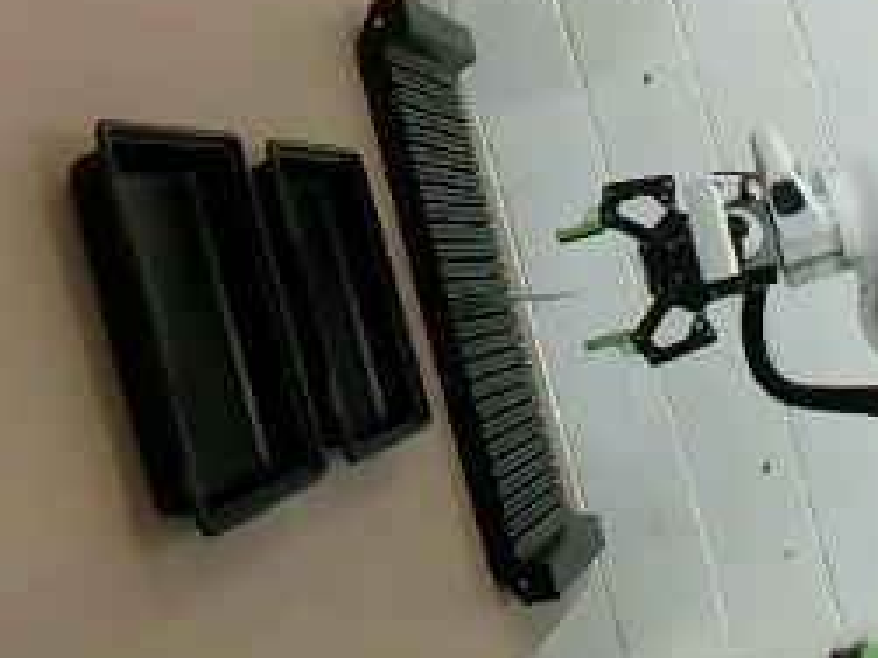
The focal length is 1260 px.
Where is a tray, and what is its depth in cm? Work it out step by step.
Position in the image: (187, 211)
Endpoints: (145, 126), (248, 519)
Apparent span = √((248 − 145)² + (519 − 126)²) = 406 px
True span ≈ 19.1 cm
Depth = focal length × true span ÷ apparent span = 1260 × 19.1 ÷ 406 = 59.3 cm
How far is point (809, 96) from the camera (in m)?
2.082
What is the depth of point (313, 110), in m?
0.843
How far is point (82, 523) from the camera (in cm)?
49.3
